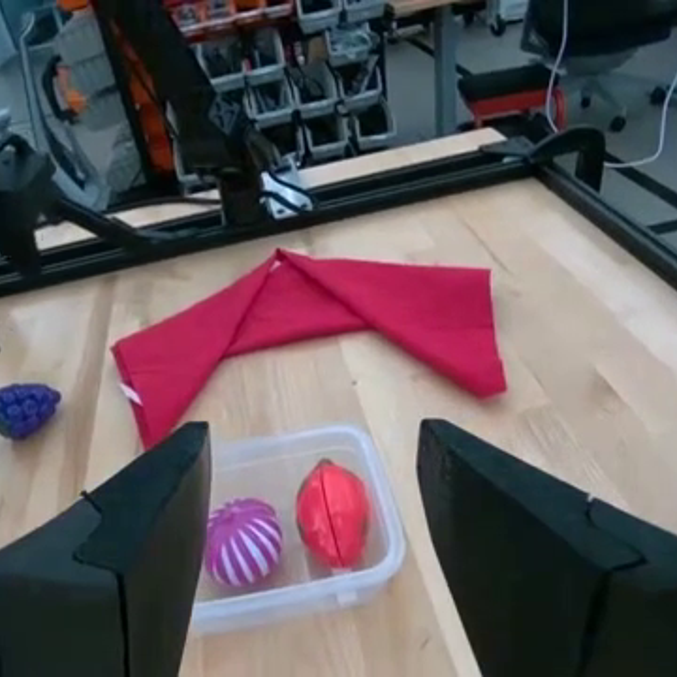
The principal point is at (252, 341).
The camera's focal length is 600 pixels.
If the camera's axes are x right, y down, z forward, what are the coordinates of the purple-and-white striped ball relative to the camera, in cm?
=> -0.8, 11.6, 37.5
